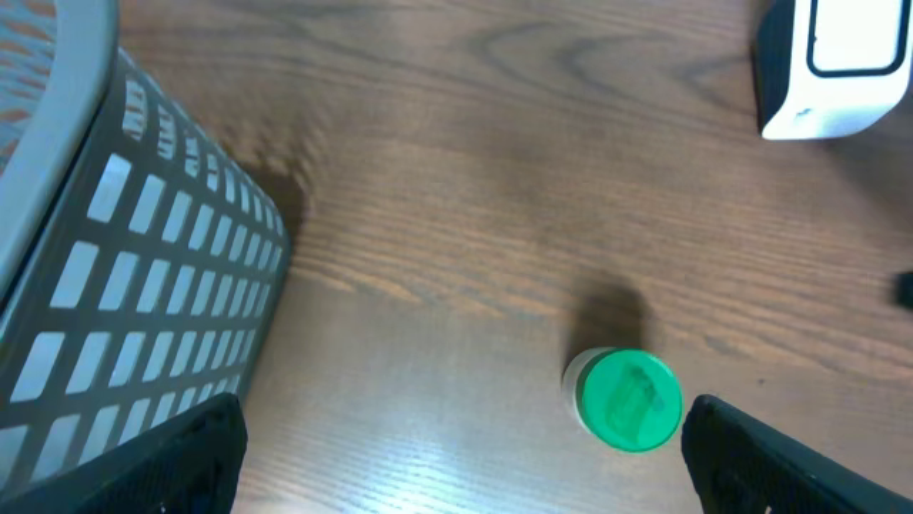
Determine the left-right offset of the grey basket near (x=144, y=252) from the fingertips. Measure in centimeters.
left: 14.2
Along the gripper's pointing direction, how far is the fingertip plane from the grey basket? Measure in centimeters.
11.7
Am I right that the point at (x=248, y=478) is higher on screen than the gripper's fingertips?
no
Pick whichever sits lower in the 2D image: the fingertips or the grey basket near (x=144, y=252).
the fingertips
